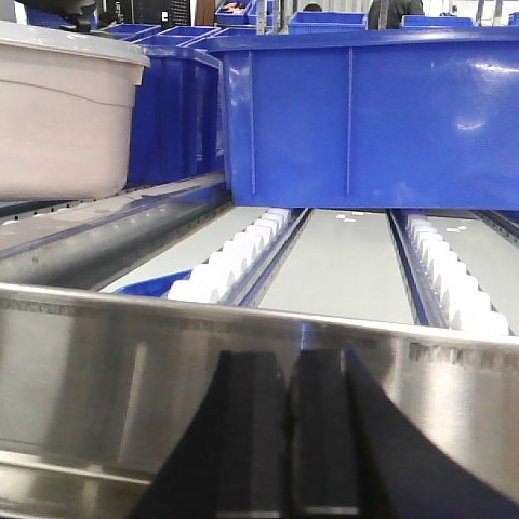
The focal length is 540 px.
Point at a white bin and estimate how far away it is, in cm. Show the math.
Location: (28, 114)
Endpoints: (42, 28), (42, 199)
Size in the image = 199 − 28 = 171 px
Actual size ≈ 14.7 cm
Depth = focal length × actual size ÷ size in the image = 540 × 14.7 ÷ 171 = 46.4 cm
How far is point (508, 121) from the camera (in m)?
0.505
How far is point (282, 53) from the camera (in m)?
0.513
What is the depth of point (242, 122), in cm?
53.2
